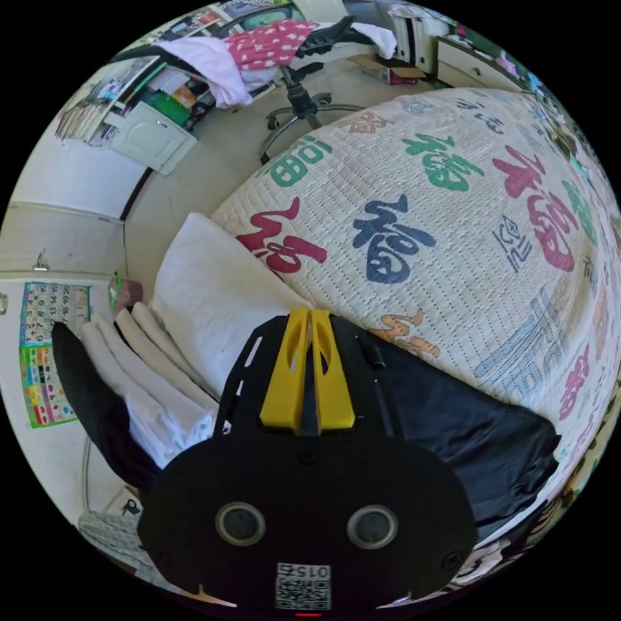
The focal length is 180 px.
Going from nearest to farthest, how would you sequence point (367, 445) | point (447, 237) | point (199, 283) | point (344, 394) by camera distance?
point (367, 445), point (344, 394), point (447, 237), point (199, 283)

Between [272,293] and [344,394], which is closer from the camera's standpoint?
[344,394]

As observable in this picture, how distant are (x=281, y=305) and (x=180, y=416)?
0.491 feet

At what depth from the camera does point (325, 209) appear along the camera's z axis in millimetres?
174

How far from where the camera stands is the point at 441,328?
14.3 cm

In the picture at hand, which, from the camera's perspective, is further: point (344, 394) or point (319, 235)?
point (319, 235)

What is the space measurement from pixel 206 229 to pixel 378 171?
0.692 ft

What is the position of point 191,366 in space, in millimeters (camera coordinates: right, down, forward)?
(-162, 68, 206)

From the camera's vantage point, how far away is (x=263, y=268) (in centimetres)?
17.6

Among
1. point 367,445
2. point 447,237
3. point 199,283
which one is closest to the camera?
point 367,445

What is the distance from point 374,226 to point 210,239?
0.183m

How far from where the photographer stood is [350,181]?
0.164 m

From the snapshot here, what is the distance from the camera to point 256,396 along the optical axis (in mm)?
65

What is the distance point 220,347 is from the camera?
0.185m

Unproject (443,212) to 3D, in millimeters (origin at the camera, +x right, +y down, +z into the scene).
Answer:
(135, -106, 138)

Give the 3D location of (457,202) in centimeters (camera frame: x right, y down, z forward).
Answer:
(15.7, -12.2, 13.2)

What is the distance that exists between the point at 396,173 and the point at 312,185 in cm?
9.6

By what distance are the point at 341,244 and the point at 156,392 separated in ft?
0.807

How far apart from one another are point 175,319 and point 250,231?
155mm

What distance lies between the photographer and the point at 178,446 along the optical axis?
128 mm

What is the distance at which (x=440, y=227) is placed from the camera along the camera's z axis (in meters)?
0.140

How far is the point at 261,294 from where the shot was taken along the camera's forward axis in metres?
0.170

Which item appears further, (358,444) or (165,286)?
(165,286)
